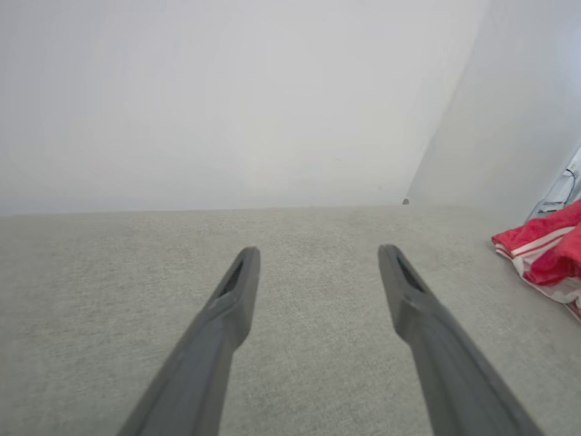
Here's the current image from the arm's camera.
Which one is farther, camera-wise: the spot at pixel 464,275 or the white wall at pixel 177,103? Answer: The white wall at pixel 177,103 is the more distant one.
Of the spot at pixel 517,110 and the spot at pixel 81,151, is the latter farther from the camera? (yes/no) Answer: no
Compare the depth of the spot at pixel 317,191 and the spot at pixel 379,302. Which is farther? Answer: The spot at pixel 317,191 is further away.
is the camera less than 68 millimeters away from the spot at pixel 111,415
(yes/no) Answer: no
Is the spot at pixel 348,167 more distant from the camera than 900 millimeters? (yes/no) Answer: no
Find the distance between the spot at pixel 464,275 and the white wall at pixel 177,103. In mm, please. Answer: Just about 447 millimeters.
